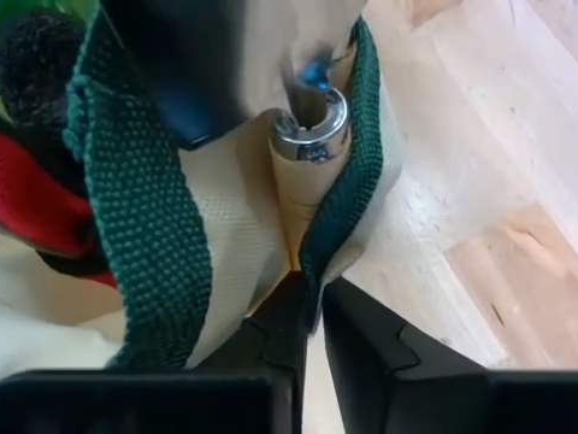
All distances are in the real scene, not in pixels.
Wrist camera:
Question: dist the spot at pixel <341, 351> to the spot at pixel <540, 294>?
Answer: 0.115 m

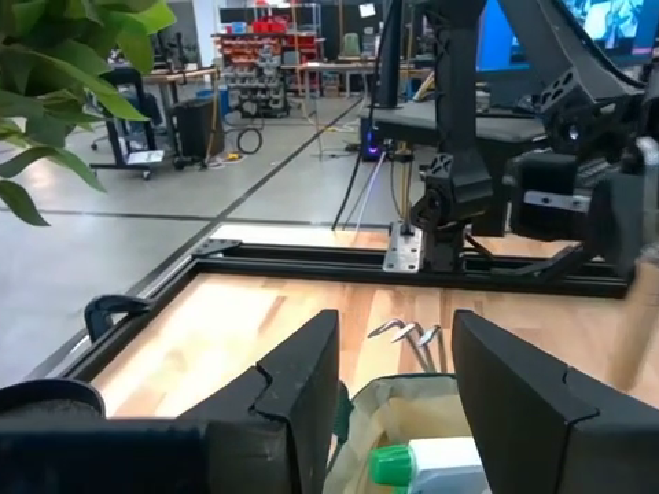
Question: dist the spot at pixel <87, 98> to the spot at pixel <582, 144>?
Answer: 0.358 m

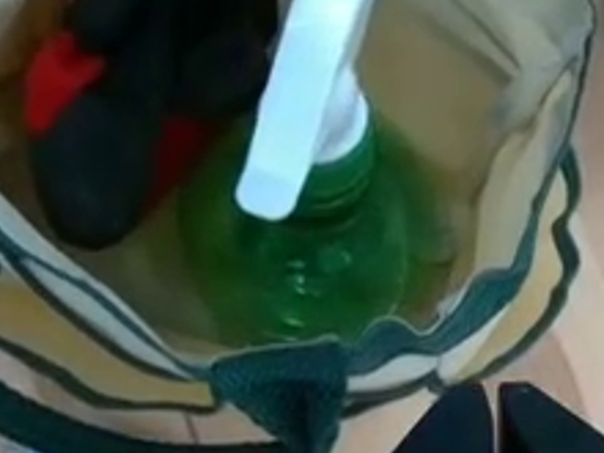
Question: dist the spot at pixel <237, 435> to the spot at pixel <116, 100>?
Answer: 0.142 m

